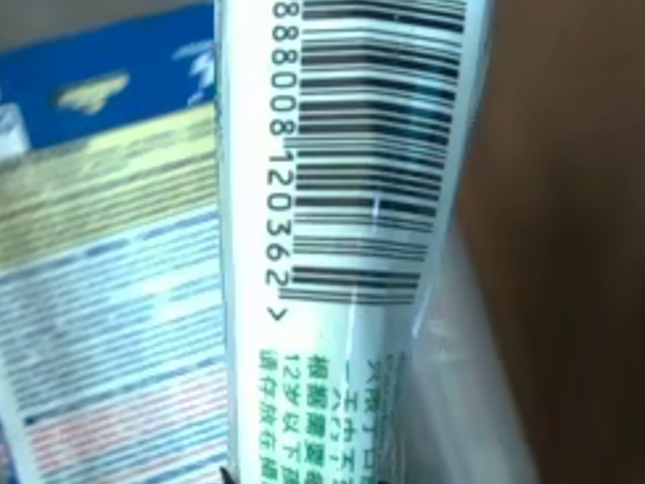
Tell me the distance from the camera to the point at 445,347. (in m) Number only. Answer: 0.295
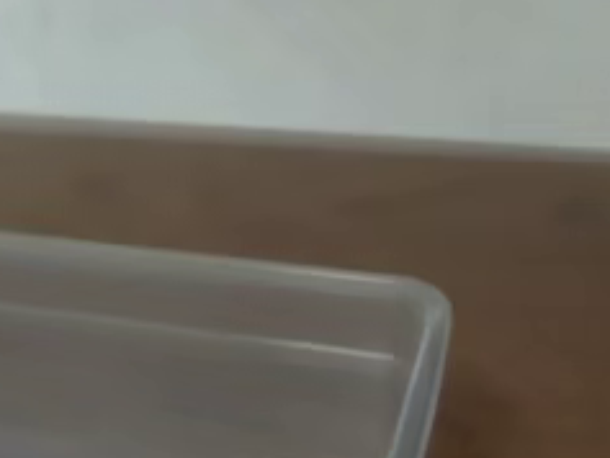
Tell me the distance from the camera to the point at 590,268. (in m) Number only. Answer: 0.465
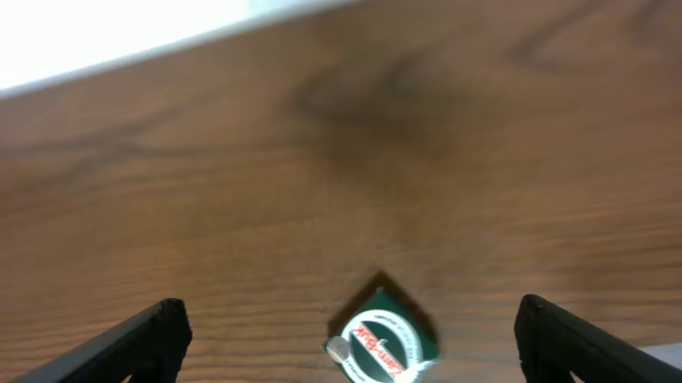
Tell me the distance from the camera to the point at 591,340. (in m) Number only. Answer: 0.068
